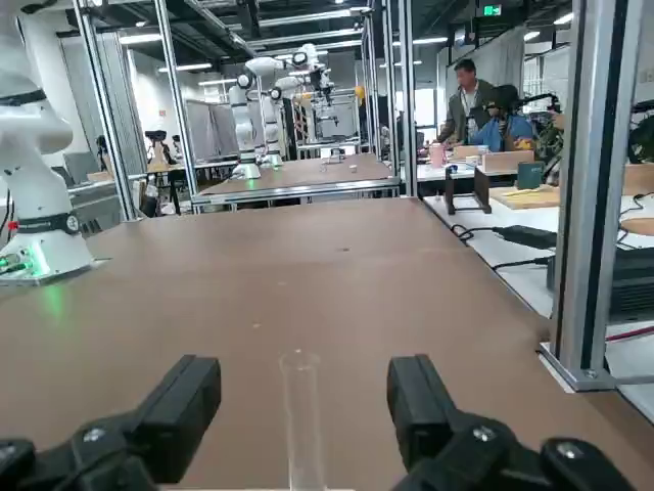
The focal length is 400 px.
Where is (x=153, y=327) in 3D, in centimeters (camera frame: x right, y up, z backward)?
(-28.6, -12.7, -63.8)

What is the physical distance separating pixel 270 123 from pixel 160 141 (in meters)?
2.644

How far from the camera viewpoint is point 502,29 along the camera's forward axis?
17.719 ft

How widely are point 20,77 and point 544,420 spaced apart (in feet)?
3.767

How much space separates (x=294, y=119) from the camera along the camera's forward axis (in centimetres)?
598.0

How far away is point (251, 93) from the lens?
10.174 feet

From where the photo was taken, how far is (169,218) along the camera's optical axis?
1.648 m

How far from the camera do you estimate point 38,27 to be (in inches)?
179.19

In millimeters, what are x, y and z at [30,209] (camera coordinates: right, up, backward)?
(-696, 94, -908)

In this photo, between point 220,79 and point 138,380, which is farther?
point 220,79

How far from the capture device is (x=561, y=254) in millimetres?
415

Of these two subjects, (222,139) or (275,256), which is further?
(222,139)

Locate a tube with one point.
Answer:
(302, 419)

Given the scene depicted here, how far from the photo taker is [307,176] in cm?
279.5

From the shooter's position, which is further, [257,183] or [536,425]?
[257,183]

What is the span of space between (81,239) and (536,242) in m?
1.098

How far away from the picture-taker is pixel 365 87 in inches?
212.07

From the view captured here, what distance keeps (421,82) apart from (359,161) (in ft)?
10.062
